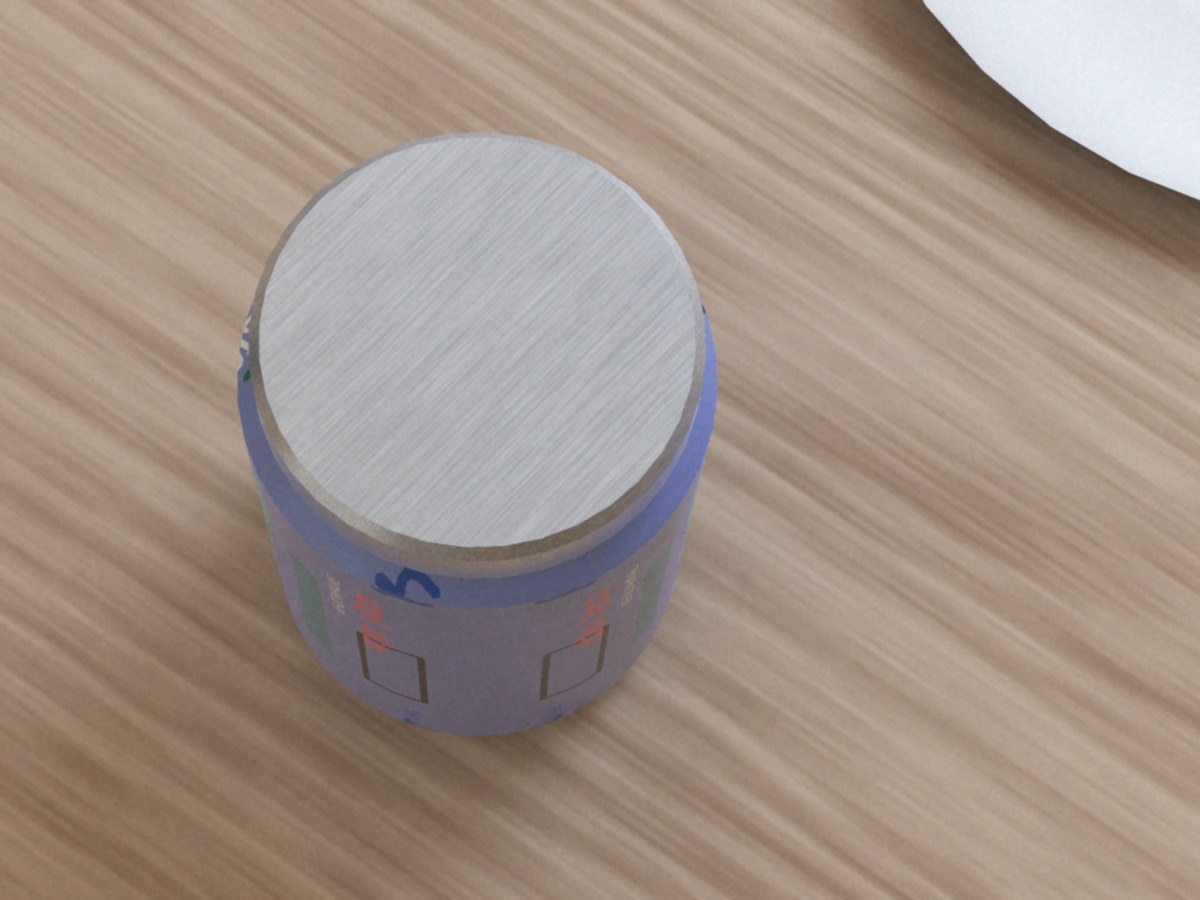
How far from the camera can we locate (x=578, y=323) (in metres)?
0.48

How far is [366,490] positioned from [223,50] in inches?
7.96

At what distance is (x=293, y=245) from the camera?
0.48 m

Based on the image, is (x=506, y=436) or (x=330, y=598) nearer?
(x=506, y=436)

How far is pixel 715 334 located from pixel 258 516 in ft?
0.36

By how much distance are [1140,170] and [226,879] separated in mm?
257

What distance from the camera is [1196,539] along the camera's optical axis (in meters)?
0.61

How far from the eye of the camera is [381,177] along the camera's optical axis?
0.49m

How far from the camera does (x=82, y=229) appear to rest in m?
0.62

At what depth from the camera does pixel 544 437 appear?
1.551 feet

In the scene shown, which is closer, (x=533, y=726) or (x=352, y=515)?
(x=352, y=515)

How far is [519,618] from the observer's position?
0.49 m

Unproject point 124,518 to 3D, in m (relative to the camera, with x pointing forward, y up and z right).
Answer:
(0.602, -0.015, -0.104)

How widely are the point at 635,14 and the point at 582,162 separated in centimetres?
16.4

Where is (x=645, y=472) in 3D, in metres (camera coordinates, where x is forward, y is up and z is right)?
(0.472, -0.004, 0.008)

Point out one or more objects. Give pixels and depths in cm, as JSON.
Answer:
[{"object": "jar", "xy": [477, 427], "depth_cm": 47.3}]

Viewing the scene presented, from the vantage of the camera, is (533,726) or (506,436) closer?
(506,436)

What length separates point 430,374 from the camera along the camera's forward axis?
0.48 meters
